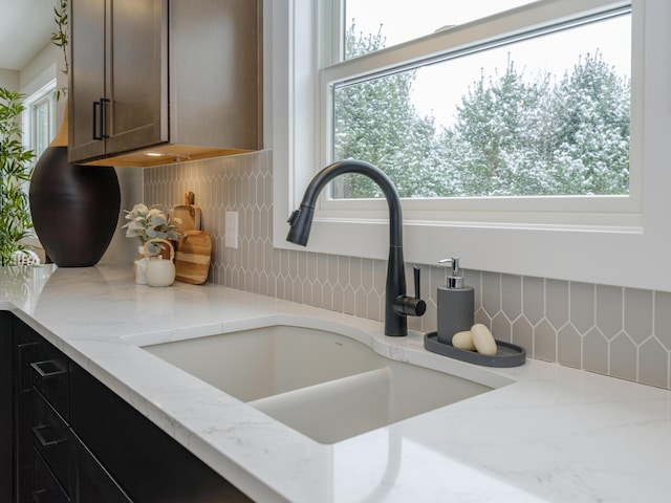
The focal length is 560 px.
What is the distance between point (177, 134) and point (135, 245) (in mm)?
1276

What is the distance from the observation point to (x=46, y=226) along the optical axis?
2.54 m

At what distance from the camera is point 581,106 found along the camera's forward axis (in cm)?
109

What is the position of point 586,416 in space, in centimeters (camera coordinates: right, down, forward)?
(35, 23, 77)

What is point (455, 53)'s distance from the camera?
1.34 meters

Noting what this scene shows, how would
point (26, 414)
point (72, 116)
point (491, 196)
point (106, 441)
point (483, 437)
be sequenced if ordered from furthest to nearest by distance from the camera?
point (72, 116) → point (26, 414) → point (491, 196) → point (106, 441) → point (483, 437)

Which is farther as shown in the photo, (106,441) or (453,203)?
(453,203)

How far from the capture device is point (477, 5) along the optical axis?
4.22ft

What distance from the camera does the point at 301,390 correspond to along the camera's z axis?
1.01 meters

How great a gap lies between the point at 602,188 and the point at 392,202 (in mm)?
416

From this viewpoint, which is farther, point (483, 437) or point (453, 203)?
point (453, 203)

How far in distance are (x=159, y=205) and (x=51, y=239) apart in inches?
23.5

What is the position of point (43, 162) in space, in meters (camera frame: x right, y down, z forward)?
(-1.32, -0.40, 2.53)

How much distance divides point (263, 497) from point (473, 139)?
974 mm

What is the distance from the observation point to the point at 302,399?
99 cm

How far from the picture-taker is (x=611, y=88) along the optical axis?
1.05 meters

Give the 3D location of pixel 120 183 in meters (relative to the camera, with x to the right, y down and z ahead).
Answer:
(-1.13, -0.35, 2.92)

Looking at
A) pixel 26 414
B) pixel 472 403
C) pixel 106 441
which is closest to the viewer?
pixel 472 403

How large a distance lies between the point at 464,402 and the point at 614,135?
1.93 ft

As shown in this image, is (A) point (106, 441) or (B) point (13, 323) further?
(B) point (13, 323)

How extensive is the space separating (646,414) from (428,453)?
0.35 m

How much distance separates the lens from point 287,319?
1.51 metres

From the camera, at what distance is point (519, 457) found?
2.11 feet
